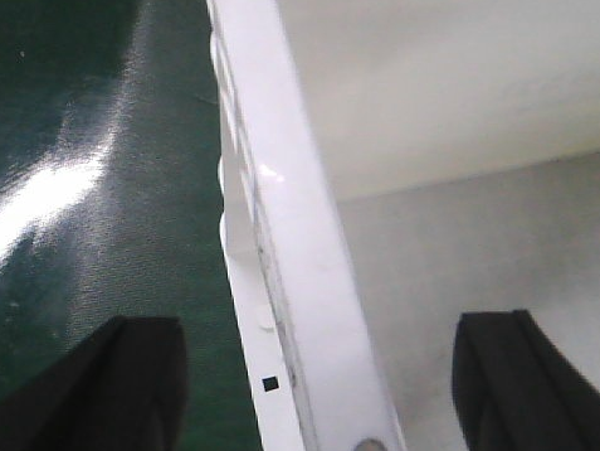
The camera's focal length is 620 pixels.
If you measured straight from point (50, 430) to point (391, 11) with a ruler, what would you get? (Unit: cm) 15.4
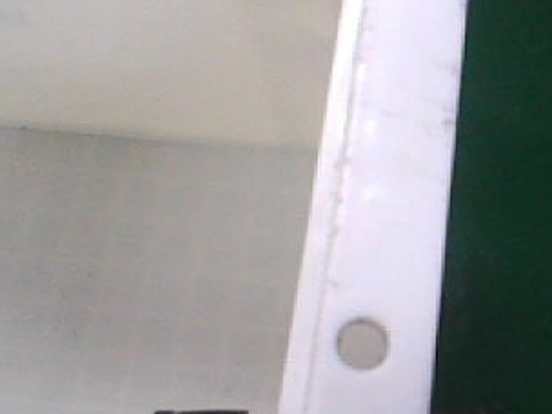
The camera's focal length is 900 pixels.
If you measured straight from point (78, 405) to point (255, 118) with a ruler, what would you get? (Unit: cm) 12.3
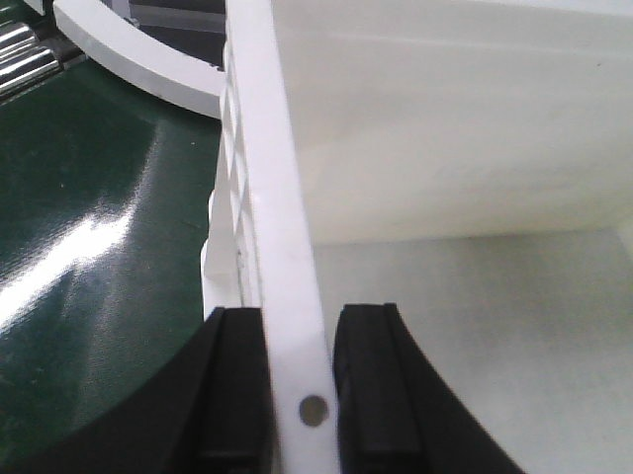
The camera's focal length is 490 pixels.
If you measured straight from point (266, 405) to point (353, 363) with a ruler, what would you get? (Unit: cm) 1.6
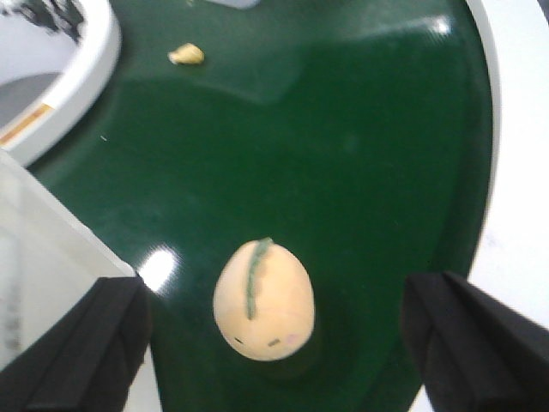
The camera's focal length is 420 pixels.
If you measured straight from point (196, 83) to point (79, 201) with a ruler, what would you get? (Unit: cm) 22.3
